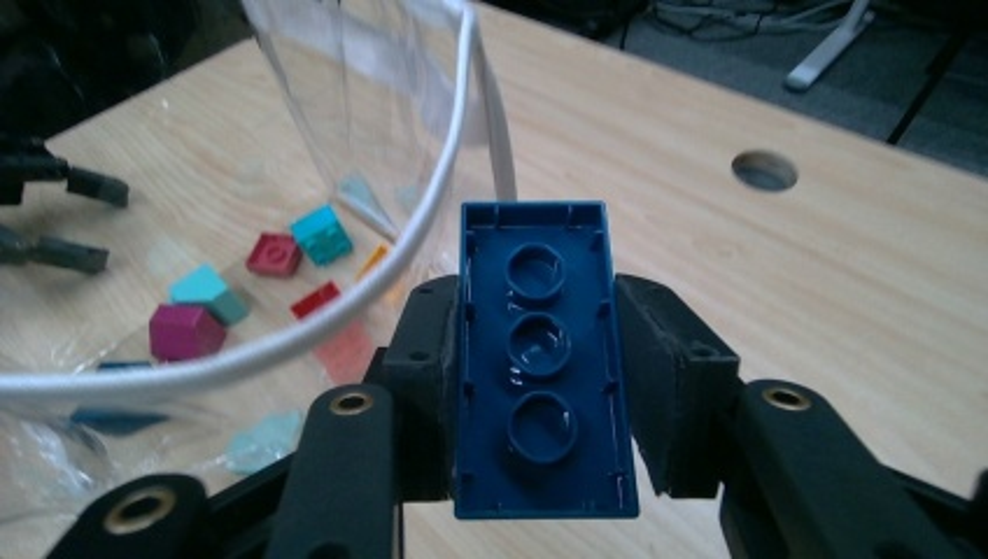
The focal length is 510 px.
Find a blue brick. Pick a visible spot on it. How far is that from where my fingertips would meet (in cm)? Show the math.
Where the fingertips would meet: at (533, 309), depth: about 11.2 cm
Blue brick: at (320, 238), depth: about 34.9 cm
Forward = object depth - fingertip depth = 34.9 - 11.2 = 23.7 cm
Right of the fingertips: about -12.8 cm
Down from the fingertips: about -3.5 cm
Total distance = sqrt(forward^2 + right^2 + down^2) = sqrt(23.7^2 + (-12.8)^2 + (-3.5)^2) = 27.2 cm
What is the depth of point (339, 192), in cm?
40.9
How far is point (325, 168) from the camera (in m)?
0.410
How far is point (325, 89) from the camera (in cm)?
30.6
